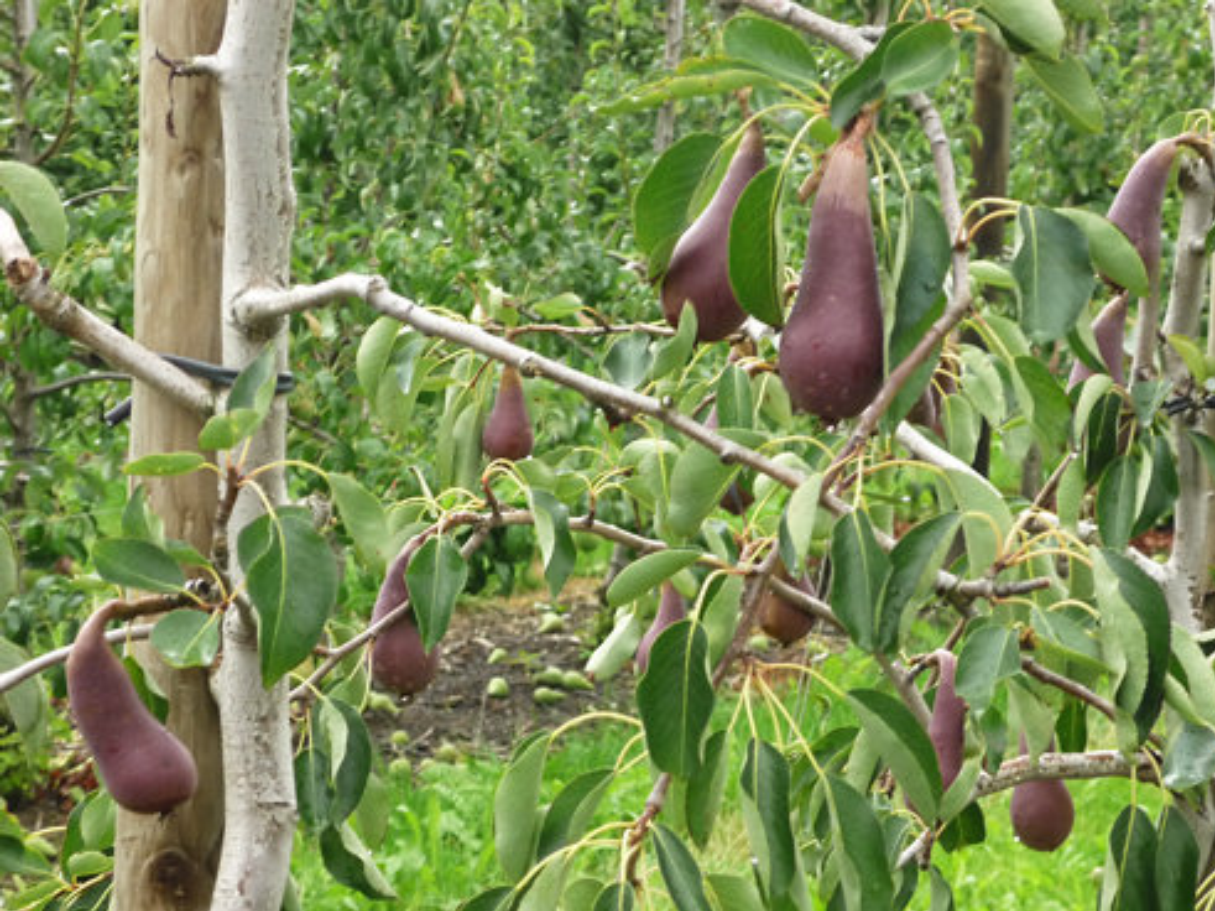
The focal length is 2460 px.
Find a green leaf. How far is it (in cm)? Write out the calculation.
Pixel: (916, 298)
Edges: (899, 422), (926, 199)
Span in the image = √((926 - 899)² + (422 - 199)²) = 225 px
True span ≈ 9.1 cm
Distance from the camera = focal length × true span / span in the image = 2460 × 9.1 / 225 = 99.5 cm
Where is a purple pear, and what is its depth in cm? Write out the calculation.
Pixel: (837, 298)
Edges: (827, 422), (854, 129)
Span in the image = √((854 - 827)² + (422 - 129)²) = 294 px
True span ≈ 11.9 cm
Distance from the camera = focal length × true span / span in the image = 2460 × 11.9 / 294 = 99.6 cm
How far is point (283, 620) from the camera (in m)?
1.06
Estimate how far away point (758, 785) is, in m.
1.03
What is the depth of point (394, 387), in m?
1.34
